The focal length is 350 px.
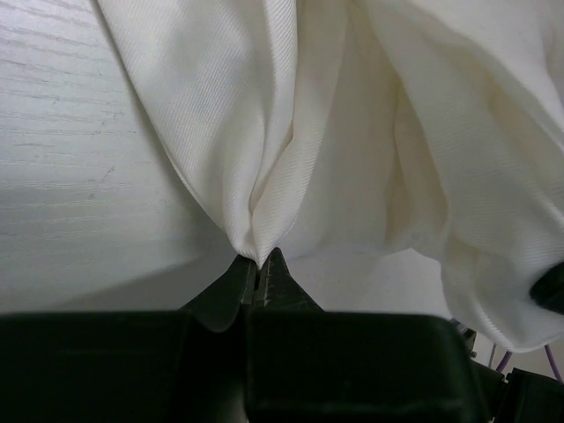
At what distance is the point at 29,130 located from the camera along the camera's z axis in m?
0.096

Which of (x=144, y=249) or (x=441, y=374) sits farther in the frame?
(x=144, y=249)

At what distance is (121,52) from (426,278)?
33.2cm

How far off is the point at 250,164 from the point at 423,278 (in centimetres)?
27.2

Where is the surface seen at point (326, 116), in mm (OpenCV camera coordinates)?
(21, -41, 145)

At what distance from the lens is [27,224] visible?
101 mm

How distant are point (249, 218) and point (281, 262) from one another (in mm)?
22

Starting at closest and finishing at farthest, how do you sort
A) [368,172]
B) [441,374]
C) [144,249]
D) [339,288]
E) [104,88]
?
[441,374] → [104,88] → [144,249] → [368,172] → [339,288]

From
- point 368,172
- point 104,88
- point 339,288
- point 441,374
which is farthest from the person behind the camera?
point 339,288

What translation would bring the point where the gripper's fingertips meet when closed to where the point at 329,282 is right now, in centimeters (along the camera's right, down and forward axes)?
(4.0, 2.7, 7.3)

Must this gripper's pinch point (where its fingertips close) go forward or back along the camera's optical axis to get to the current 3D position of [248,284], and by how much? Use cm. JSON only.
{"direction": "back", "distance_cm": 5.0}

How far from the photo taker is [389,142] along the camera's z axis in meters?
0.189

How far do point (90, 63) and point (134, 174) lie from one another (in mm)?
36

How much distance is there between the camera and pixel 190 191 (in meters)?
0.130

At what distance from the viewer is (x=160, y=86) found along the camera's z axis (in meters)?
0.115

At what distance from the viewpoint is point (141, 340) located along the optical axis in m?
0.033

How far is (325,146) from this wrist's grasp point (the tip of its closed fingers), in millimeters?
63

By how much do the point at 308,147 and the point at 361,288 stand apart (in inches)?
5.92

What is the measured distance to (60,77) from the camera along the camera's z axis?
0.324 feet

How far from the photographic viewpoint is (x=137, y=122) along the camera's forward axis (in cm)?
11.6

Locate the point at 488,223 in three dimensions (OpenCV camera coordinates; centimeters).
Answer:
(8.6, 0.3, 13.8)

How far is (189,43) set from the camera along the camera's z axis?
11.6cm

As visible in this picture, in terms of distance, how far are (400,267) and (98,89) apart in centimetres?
26.2

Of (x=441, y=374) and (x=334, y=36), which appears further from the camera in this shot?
(x=334, y=36)

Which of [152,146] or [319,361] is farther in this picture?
[152,146]

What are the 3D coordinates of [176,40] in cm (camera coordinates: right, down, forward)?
(-3.3, -5.8, 11.4)

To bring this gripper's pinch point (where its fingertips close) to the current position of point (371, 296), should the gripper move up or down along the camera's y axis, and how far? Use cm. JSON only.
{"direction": "down", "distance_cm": 4.7}
